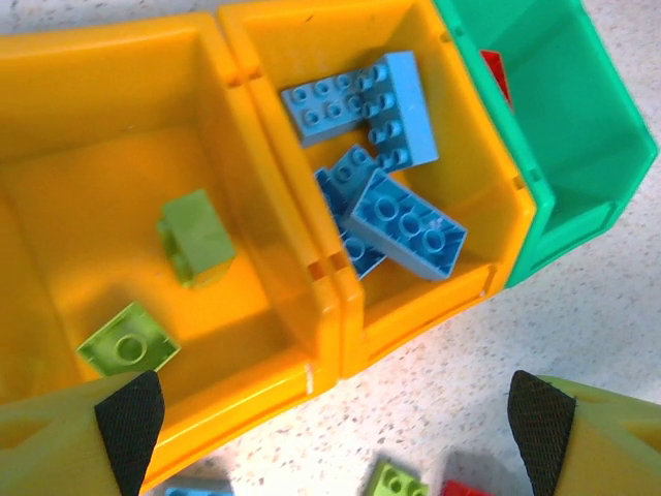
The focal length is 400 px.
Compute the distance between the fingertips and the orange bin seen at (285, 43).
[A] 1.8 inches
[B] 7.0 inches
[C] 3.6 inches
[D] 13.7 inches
[B]
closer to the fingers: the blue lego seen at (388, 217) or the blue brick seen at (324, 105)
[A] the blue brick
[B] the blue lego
[B]
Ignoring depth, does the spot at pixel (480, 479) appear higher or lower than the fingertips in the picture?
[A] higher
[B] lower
[B]
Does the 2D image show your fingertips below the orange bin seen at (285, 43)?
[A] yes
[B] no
[A]
